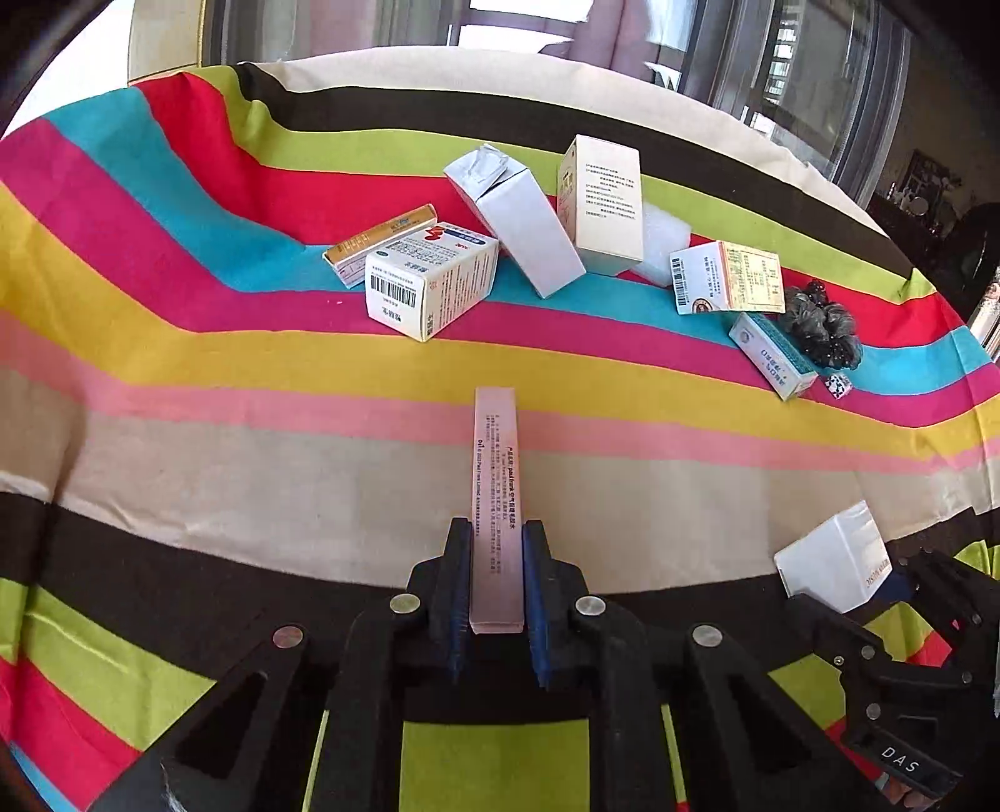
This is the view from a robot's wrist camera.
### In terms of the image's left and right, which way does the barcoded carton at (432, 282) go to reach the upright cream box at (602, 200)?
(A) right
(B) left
A

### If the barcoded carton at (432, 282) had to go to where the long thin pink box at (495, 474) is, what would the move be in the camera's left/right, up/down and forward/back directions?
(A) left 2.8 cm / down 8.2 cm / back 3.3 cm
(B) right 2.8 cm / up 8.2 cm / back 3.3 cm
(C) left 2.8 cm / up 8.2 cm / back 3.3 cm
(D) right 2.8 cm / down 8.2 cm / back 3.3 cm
D

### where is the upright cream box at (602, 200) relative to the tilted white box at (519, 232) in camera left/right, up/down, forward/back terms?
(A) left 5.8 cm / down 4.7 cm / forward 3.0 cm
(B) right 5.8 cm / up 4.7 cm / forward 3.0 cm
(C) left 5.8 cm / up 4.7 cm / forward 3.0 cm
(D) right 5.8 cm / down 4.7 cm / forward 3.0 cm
B

